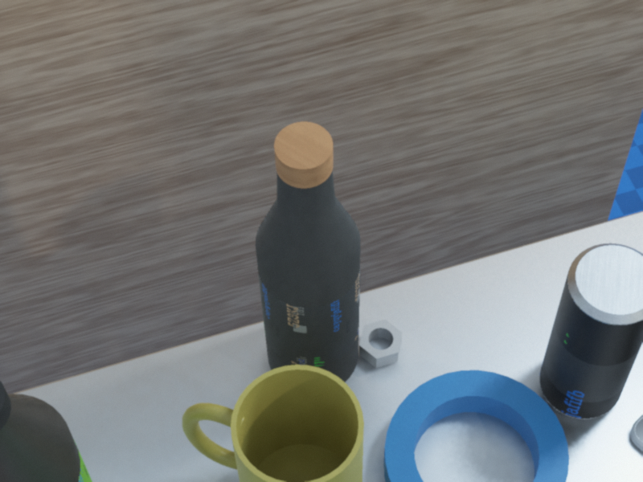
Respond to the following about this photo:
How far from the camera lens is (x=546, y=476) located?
788 millimetres

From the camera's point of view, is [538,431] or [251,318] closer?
[538,431]

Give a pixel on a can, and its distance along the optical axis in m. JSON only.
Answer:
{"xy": [595, 332], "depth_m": 0.735}

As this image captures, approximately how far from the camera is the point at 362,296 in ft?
2.900

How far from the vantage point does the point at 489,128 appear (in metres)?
1.186

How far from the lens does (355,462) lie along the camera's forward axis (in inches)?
28.15

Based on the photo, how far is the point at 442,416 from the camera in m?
0.832

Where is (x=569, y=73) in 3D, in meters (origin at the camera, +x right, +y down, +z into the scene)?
(0.219, -0.148, 1.155)

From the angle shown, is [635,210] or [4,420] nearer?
[4,420]

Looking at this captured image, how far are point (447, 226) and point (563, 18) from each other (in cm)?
29.1

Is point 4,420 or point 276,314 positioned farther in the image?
point 276,314

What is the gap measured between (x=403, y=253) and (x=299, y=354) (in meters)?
0.539

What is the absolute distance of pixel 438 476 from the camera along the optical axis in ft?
2.672

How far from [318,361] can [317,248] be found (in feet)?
0.383

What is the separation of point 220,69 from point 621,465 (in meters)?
0.422

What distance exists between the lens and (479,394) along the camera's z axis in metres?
0.817

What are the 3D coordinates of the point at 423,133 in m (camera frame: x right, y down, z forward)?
(0.091, -0.095, 1.161)

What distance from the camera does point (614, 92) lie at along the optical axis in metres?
1.204
